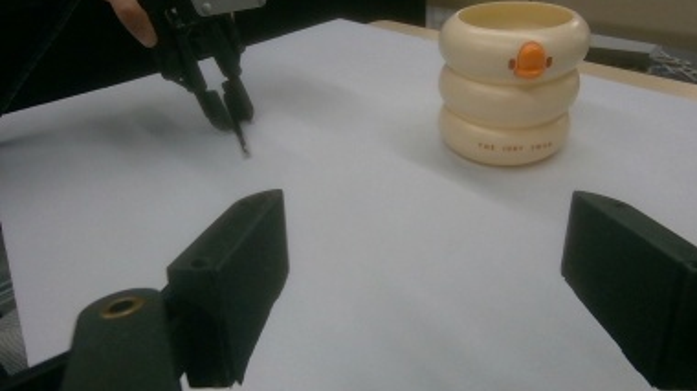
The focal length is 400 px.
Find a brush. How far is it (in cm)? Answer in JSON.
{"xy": [243, 138], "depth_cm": 36.3}
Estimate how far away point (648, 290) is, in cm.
7.7
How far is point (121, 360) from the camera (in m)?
0.048
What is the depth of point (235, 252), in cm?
6.9
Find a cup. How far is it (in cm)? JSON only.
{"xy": [512, 83], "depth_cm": 26.3}
